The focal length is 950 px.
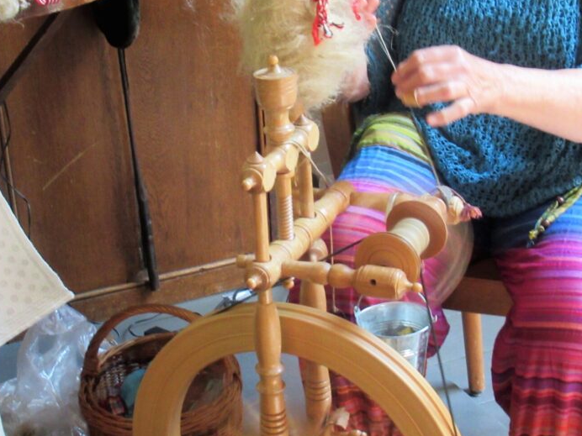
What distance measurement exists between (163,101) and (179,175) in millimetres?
169

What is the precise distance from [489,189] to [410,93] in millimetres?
377

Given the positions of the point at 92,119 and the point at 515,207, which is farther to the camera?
the point at 92,119

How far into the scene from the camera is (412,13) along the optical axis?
4.55 ft

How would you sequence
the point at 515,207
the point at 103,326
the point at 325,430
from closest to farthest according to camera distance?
the point at 325,430
the point at 515,207
the point at 103,326

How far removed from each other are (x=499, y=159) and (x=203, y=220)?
0.94 metres

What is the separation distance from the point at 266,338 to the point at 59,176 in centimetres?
115

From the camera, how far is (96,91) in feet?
6.44

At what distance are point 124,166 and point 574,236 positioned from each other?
1.11 meters

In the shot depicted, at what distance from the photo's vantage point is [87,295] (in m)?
2.11

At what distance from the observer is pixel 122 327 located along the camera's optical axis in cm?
211

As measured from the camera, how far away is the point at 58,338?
5.63ft

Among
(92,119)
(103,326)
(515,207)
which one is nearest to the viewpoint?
(515,207)

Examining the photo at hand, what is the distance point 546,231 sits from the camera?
1.23 meters

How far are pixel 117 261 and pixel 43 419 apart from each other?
1.91ft

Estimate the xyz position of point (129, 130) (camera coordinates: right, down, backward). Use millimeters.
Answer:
(-333, -181, -1976)

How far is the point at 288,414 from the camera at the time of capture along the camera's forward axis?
3.50 ft

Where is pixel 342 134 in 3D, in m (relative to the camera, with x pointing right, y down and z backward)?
(0.08, -0.13, -1.46)

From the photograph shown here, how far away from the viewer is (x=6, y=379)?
1938 millimetres

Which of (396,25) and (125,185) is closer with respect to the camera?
(396,25)

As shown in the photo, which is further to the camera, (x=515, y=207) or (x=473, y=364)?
(x=473, y=364)

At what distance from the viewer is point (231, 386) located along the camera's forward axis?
5.06ft

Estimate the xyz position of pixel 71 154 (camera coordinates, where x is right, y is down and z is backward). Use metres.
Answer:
(-0.46, -0.13, -1.99)
